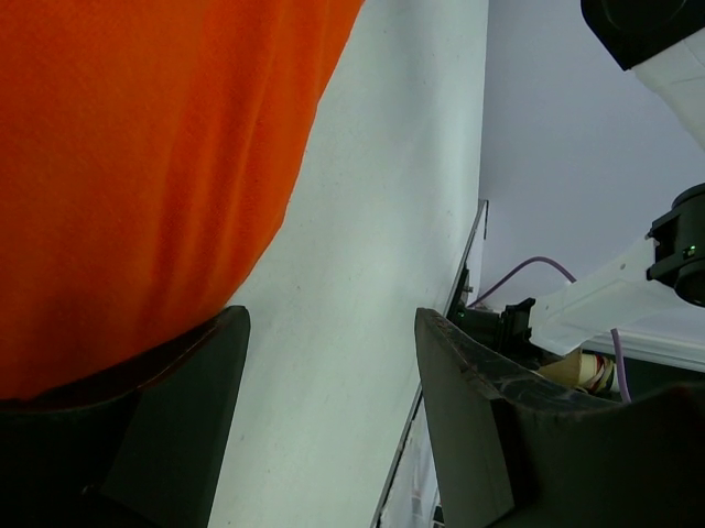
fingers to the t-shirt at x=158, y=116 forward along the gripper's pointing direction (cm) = 0.8
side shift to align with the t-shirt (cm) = left 3.8
